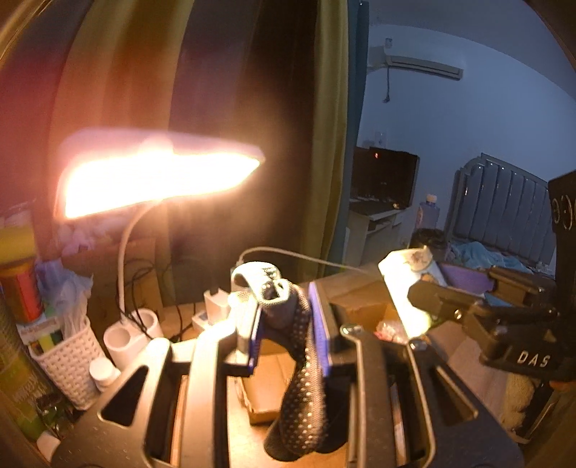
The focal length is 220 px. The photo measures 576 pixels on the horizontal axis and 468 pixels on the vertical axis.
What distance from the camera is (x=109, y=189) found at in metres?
0.067

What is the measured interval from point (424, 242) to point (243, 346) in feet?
1.399

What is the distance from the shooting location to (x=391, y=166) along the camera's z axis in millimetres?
1645

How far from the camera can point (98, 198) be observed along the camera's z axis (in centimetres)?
6.4

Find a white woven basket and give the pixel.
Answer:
[68, 363]

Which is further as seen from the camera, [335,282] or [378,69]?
[378,69]

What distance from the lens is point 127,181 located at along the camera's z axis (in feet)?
0.243

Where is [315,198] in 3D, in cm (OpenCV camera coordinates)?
(12.4, -14.4, 93.1)

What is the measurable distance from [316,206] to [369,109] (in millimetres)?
1574

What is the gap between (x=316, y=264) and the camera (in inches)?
41.58

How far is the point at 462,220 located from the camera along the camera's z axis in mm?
1590

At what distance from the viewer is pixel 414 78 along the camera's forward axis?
1.502 metres

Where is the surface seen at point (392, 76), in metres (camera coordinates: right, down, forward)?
(1.071, -1.575, 1.609)

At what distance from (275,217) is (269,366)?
27.93 inches

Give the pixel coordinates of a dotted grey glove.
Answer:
[301, 378]

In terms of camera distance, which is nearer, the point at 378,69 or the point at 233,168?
the point at 233,168

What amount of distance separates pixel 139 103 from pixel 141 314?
359 millimetres

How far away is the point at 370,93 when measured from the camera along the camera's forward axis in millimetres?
1781

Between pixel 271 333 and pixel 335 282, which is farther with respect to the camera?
pixel 335 282
